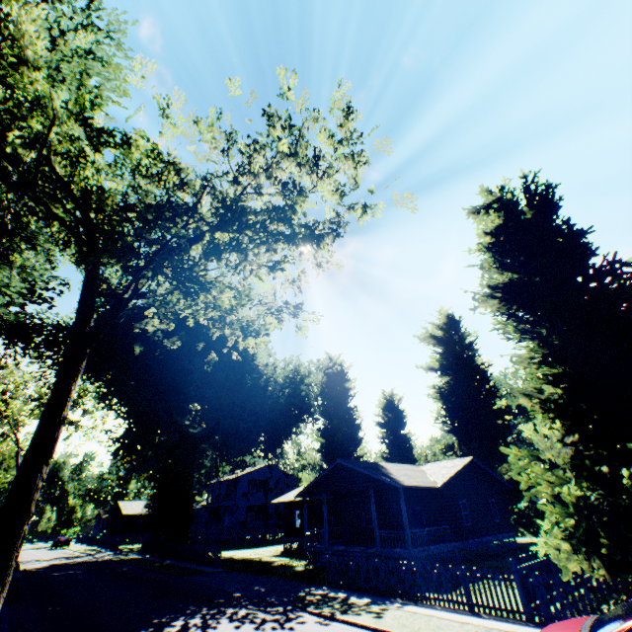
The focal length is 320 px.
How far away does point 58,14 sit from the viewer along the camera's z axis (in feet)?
38.9

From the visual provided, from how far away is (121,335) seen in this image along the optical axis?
102 ft

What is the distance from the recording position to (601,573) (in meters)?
8.74

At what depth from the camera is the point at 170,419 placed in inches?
1334

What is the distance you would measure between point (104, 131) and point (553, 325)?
14.9 metres

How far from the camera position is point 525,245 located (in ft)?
40.8

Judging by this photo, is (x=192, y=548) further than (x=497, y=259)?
Yes

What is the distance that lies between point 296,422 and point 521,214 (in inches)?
1180

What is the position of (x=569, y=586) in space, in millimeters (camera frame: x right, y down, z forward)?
(7609, 8113, 9492)

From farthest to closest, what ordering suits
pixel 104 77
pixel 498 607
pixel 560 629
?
pixel 104 77, pixel 498 607, pixel 560 629

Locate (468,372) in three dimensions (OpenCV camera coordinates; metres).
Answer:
(17.41, 6.48, 36.06)

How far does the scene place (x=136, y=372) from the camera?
3250cm

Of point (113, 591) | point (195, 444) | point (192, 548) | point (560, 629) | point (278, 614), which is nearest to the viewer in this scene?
point (560, 629)

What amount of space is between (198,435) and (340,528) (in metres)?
18.2

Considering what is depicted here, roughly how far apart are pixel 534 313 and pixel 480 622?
1038 cm

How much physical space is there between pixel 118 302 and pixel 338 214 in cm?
624

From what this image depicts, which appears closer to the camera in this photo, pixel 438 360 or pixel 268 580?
pixel 268 580

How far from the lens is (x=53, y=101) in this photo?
7.54 m

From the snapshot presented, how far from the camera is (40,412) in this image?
40.2 meters

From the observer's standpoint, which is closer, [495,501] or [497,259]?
[497,259]

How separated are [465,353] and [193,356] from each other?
32427 millimetres

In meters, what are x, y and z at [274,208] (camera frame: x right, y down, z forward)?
(-1.02, -2.61, 7.68)

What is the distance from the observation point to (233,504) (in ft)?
148
